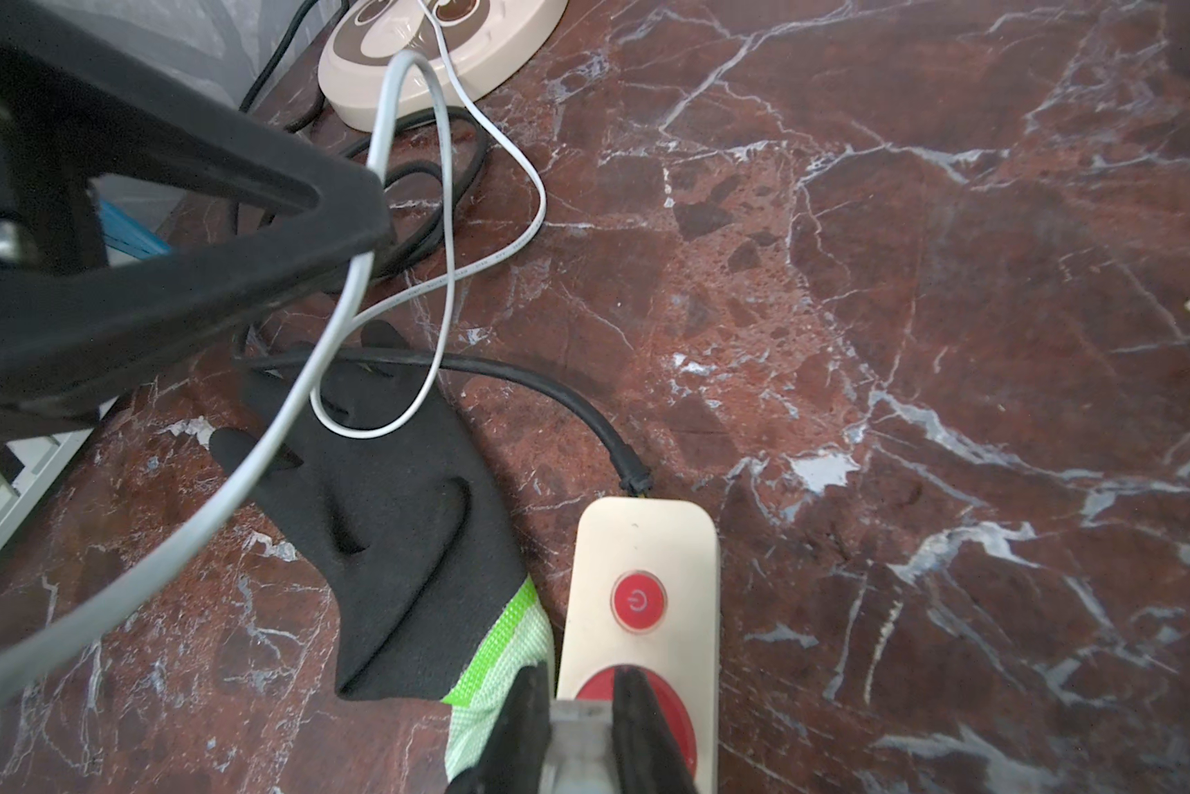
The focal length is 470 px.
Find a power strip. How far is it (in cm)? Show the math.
Position in the image: (640, 547)
Opposite edges: (562, 651), (719, 655)
Span in pixels = sqrt((719 - 562)^2 + (655 - 651)^2) = 157 px
Actual span ≈ 4.7 cm
Depth = focal length * actual span / span in pixels = 470 * 4.7 / 157 = 14.1 cm
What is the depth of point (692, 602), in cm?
14.0
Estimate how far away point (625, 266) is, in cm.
23.6
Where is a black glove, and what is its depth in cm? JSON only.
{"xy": [394, 518], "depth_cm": 20.2}
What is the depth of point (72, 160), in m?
0.098
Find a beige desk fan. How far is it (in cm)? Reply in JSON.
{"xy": [430, 37], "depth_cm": 33.4}
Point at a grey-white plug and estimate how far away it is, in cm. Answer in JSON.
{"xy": [578, 749], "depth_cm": 7.2}
